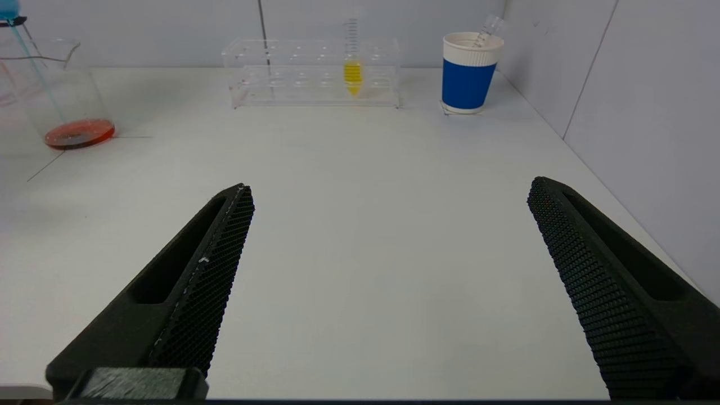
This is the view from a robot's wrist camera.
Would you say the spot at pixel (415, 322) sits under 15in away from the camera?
yes
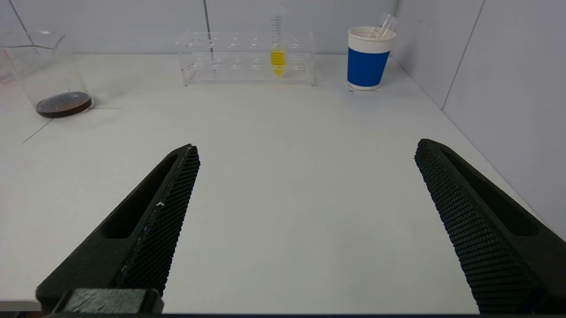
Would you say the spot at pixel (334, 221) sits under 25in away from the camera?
yes
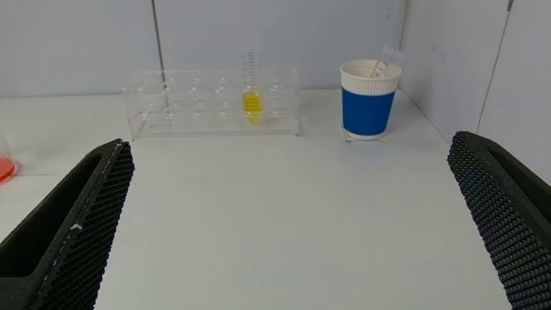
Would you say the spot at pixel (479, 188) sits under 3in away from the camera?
no
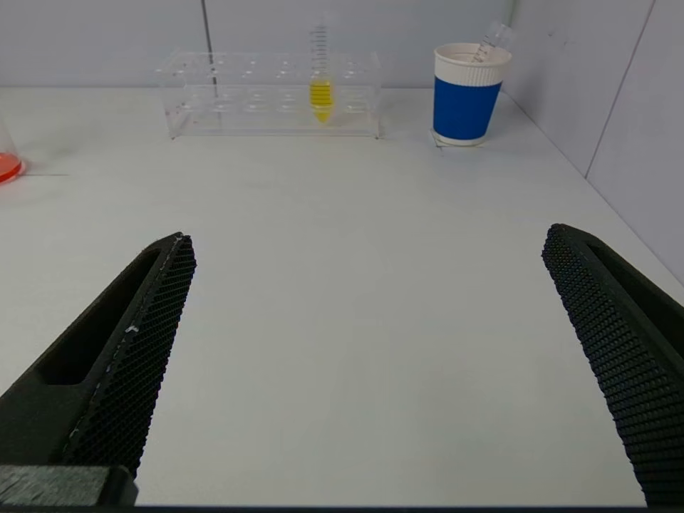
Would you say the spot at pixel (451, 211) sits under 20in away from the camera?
yes
